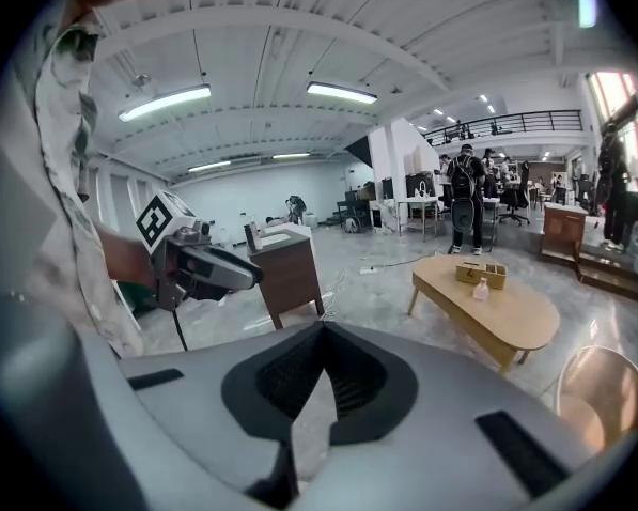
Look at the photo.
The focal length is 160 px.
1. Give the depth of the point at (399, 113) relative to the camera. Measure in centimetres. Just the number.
255
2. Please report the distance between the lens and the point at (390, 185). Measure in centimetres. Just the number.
373
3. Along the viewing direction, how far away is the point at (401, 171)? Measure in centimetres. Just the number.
328
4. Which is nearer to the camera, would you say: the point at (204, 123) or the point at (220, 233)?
point at (204, 123)
